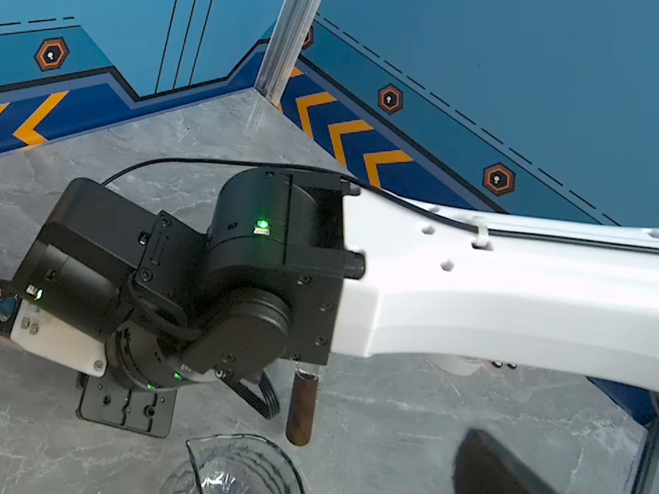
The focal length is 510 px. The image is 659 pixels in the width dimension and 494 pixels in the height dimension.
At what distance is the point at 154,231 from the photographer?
0.845 feet

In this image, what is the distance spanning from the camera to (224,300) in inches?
9.15

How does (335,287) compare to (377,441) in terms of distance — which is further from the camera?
(377,441)

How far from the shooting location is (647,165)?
71.9 centimetres

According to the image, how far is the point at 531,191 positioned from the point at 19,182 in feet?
2.262

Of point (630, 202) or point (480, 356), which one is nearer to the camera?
point (480, 356)

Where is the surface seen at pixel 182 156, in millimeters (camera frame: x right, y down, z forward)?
(-212, -120, 703)

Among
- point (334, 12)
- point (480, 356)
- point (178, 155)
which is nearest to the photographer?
point (480, 356)

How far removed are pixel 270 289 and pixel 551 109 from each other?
2.082 feet

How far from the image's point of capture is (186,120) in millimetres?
764

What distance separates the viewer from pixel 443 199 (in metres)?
0.875

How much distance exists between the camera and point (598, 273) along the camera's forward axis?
0.825ft

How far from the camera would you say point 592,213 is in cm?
77.1

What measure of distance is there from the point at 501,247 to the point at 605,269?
4.0 cm

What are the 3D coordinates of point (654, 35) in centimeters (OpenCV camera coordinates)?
(36.2, -23.3, 66.3)

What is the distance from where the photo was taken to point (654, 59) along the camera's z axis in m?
0.672

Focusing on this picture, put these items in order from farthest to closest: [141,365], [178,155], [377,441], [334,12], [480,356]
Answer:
1. [334,12]
2. [178,155]
3. [377,441]
4. [141,365]
5. [480,356]

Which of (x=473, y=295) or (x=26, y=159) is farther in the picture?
(x=26, y=159)

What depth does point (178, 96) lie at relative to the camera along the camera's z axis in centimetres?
79.8

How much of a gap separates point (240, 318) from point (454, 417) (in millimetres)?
461

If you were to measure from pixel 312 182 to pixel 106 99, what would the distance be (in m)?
0.541

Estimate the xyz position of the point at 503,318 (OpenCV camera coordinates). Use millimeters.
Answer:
(71, 27, 251)

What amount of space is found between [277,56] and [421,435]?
626mm
